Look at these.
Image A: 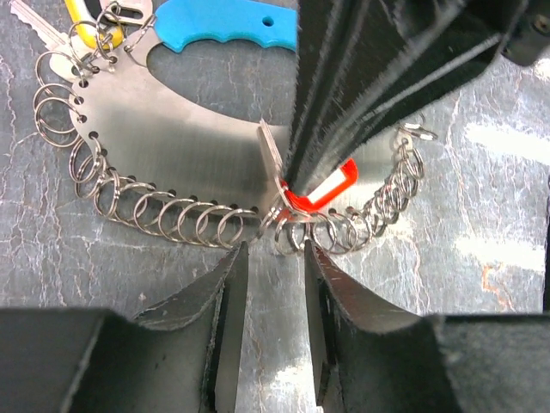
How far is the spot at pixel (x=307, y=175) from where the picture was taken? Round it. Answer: Approximately 5 inches
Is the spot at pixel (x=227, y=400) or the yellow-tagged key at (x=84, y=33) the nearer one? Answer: The spot at pixel (x=227, y=400)
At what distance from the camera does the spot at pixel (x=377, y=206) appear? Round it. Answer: Approximately 7 inches
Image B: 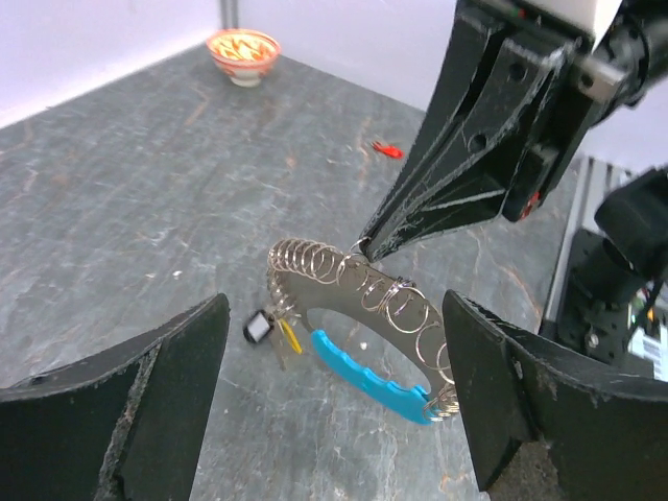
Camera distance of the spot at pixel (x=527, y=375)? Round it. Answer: Approximately 3 inches
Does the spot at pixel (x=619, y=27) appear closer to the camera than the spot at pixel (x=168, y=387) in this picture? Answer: No
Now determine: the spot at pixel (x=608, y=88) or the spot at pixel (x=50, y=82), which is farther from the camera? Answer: The spot at pixel (x=50, y=82)
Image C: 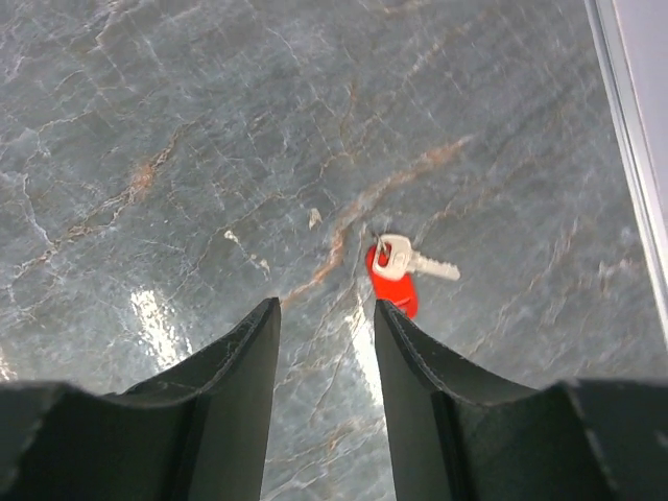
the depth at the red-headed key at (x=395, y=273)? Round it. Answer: Approximately 9 inches
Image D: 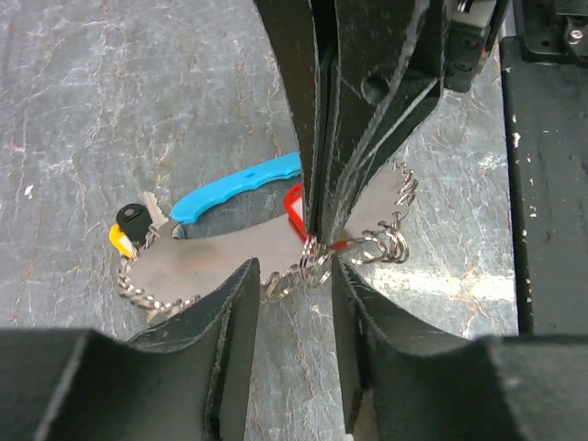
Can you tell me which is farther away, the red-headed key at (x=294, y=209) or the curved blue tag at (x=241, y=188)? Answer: The curved blue tag
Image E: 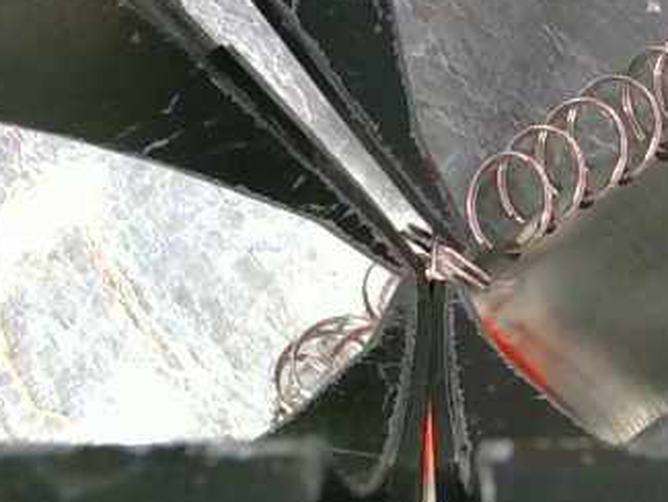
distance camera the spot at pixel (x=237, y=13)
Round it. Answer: Approximately 9 inches
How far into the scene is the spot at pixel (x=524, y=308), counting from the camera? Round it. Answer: Approximately 7 inches
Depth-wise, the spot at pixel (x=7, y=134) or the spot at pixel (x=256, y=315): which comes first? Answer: The spot at pixel (x=256, y=315)
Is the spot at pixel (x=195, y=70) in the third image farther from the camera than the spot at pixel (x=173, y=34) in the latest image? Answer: Yes
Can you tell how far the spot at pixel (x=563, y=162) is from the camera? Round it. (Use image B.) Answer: Approximately 8 inches
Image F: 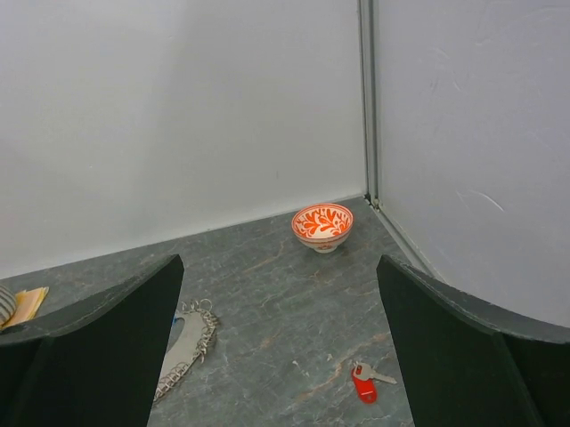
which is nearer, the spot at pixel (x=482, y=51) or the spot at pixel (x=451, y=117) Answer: The spot at pixel (x=482, y=51)
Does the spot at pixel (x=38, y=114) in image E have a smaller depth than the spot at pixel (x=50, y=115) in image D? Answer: Yes
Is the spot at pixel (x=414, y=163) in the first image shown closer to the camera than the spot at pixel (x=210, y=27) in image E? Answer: Yes
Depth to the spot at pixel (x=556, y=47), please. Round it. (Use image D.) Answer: Approximately 11 inches
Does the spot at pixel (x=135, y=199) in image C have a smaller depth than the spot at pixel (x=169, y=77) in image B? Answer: Yes
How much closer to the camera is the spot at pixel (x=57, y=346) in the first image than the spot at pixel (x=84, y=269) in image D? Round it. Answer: 8 inches
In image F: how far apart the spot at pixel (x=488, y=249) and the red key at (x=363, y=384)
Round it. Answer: Approximately 9 inches
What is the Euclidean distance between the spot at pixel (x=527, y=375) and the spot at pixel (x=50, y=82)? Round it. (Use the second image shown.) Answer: Approximately 29 inches
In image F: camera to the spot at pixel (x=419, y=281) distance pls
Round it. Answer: Approximately 4 inches
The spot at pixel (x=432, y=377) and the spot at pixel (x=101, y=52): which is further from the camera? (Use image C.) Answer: The spot at pixel (x=101, y=52)
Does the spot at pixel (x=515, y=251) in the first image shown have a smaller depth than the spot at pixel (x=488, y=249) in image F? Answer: Yes
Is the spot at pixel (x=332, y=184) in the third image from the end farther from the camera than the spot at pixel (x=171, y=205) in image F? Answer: No
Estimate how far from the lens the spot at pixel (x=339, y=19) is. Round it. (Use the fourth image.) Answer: Approximately 3 inches
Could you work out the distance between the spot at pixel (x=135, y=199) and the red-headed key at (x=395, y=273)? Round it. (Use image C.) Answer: Approximately 6 inches
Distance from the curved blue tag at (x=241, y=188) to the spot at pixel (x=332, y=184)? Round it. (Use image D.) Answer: Approximately 5 inches
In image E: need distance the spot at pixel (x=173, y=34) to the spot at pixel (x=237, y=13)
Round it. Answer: Approximately 5 inches
